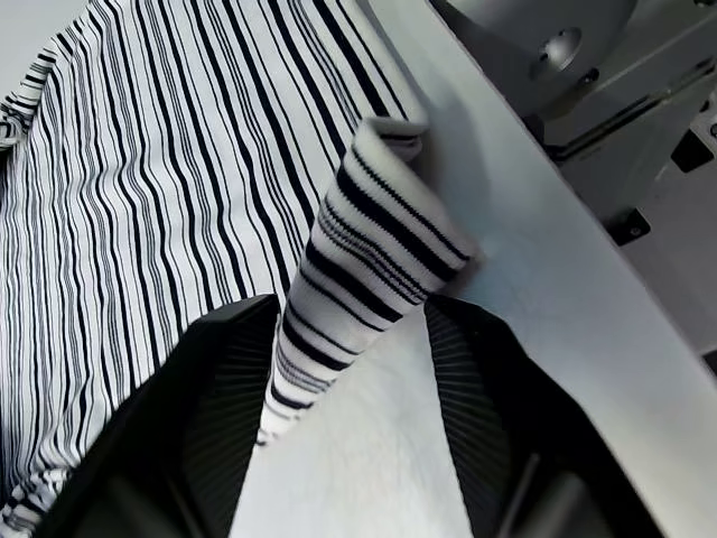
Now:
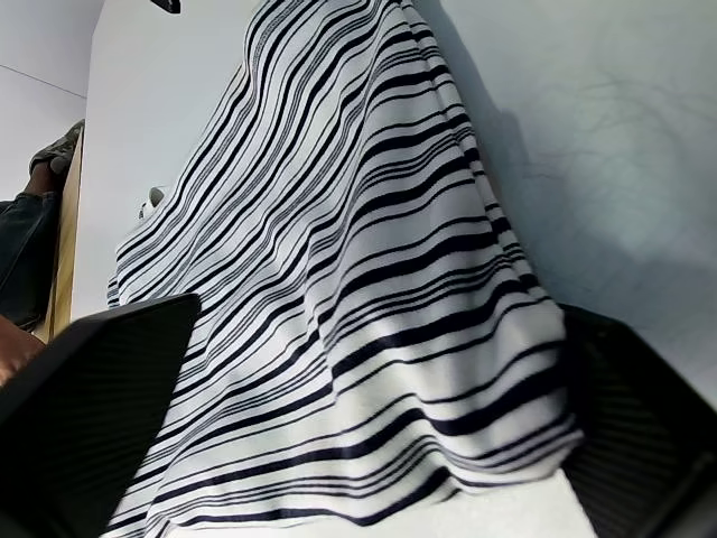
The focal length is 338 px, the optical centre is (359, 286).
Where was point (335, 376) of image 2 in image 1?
moved
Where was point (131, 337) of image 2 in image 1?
on the gripper
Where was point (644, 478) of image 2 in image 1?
on the gripper
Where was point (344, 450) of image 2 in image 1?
moved
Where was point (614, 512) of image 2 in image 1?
on the gripper
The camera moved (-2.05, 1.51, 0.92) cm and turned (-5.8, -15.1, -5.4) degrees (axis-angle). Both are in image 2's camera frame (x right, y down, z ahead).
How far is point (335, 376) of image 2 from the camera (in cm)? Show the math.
In image 1: it moved, so can't triangulate
Depth ~ 8.9 cm
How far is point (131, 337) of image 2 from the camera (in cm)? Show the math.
In image 1: it moves with the camera, so can't triangulate
Depth ~ 6.5 cm
